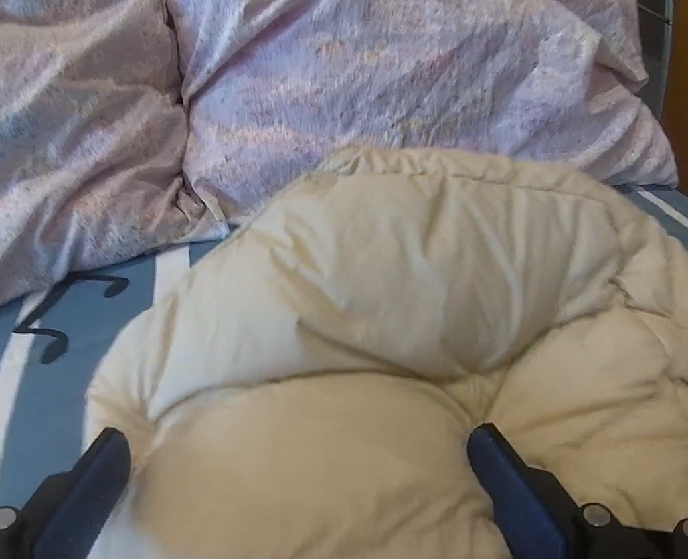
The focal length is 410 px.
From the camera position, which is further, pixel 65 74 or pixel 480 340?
pixel 65 74

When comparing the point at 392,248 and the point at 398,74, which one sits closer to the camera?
the point at 392,248

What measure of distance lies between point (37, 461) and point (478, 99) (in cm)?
39.6

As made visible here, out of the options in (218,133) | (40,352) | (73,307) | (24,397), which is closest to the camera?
(24,397)

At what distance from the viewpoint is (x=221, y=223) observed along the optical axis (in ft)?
1.04

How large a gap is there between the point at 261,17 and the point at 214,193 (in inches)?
5.77

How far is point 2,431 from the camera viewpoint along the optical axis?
17.0 cm

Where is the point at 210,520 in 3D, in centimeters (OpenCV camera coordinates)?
(-2.8, 5.2, 7.4)

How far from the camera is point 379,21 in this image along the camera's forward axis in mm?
264

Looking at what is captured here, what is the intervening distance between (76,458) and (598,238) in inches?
9.97

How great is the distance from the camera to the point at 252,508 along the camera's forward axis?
0.248 ft

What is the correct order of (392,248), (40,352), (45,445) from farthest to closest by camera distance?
(40,352)
(45,445)
(392,248)

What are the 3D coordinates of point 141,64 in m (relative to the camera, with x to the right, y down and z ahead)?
(-0.161, -0.185, 0.276)

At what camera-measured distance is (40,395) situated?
19.4cm

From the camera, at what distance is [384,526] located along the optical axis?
0.252ft

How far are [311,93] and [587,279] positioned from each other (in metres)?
0.24

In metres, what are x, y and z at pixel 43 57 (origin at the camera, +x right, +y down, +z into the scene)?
(-0.221, -0.180, 0.215)

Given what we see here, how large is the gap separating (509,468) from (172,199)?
0.31 m

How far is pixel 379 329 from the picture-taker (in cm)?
10.7

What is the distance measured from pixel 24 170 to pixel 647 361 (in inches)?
15.74

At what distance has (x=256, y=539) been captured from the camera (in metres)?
0.07

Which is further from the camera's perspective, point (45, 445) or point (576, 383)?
point (45, 445)

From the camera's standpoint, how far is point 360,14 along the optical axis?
259 millimetres
